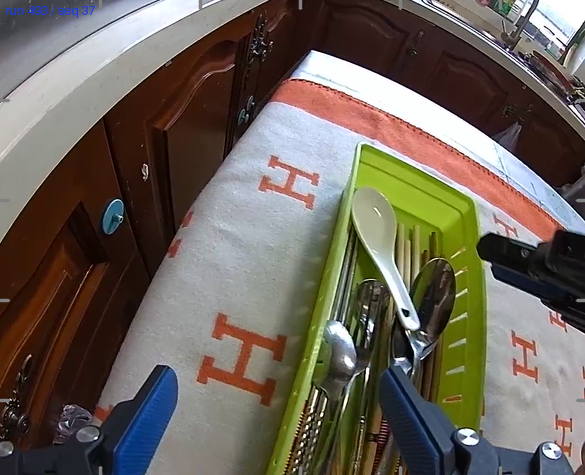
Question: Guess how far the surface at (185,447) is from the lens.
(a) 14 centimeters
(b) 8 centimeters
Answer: (a) 14 centimeters

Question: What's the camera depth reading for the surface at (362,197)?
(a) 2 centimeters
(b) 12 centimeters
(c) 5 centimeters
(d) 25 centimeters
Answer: (d) 25 centimeters

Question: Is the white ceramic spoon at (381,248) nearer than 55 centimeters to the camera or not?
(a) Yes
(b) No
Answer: (a) Yes

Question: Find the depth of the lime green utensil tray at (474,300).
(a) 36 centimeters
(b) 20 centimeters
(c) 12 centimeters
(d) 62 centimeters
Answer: (b) 20 centimeters

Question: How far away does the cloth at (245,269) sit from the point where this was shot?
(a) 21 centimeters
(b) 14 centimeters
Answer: (a) 21 centimeters

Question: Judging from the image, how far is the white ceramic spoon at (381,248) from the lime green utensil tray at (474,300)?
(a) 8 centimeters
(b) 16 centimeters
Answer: (a) 8 centimeters

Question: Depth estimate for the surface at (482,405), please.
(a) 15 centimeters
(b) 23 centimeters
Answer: (a) 15 centimeters

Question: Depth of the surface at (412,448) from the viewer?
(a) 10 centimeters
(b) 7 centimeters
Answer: (b) 7 centimeters

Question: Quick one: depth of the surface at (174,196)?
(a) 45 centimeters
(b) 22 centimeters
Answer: (a) 45 centimeters

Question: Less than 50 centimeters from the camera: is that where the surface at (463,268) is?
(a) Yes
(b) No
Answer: (a) Yes

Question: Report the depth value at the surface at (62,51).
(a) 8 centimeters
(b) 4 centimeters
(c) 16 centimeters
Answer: (c) 16 centimeters

